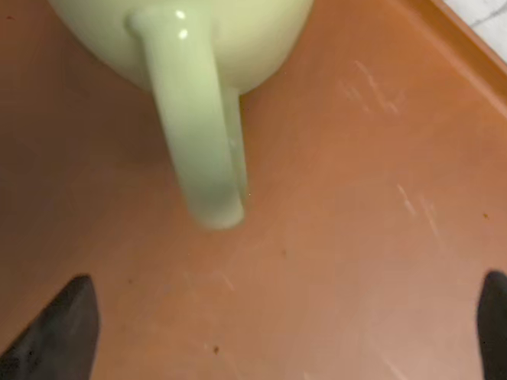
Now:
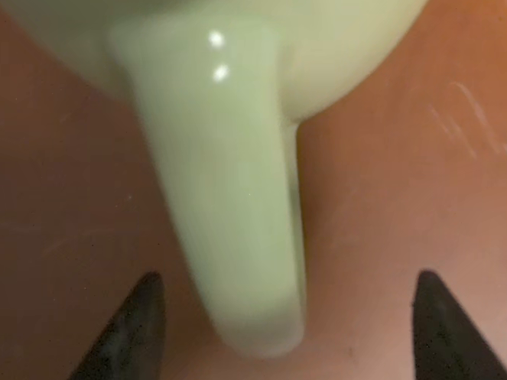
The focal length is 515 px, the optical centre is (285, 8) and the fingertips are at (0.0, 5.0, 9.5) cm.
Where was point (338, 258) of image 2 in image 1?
[273, 187]
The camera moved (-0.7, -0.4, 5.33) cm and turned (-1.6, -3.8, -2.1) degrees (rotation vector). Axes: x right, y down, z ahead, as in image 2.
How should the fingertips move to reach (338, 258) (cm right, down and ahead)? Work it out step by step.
Match in image 1: (273, 187)
Lens distortion: small
With the camera's turn undone = (273, 187) rotated by (1.6, 3.8, 2.1) degrees = (301, 171)
Disparity in y = 171 − 258 = -87 px
Pixels from centre = 171 − 8 = 163 px
Depth = (focal length × move down − pixels from centre × move ahead) ÷ disparity = (515 × (-0.4) − 163 × 5.33) ÷ (-87) = (-206 − 868.79) ÷ (-87) = -1074.79 ÷ (-87) = 12.4 cm
Right of the camera ≈ 1.3 cm
Down from the camera ≈ 5.6 cm
Offset = (right, down, depth) − fingertips = (1.3, 5.6, 12.4) − (0.0, 5.0, 9.5) = (1.3, 0.6, 2.9) cm
If I closed now, would that point be between the fingertips? no
